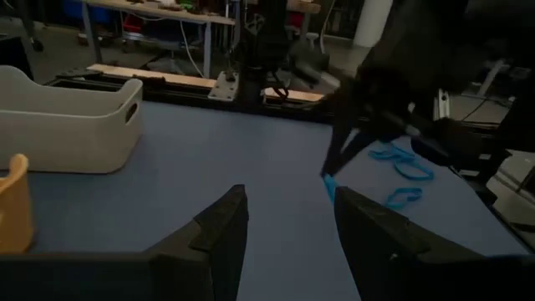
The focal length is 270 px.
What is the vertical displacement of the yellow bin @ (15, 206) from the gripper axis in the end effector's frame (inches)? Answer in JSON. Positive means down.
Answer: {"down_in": 2.0}
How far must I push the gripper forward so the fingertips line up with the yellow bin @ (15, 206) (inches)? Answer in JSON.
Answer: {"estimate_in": 3.2}
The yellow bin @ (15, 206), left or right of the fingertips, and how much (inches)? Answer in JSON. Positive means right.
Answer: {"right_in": -8.0}
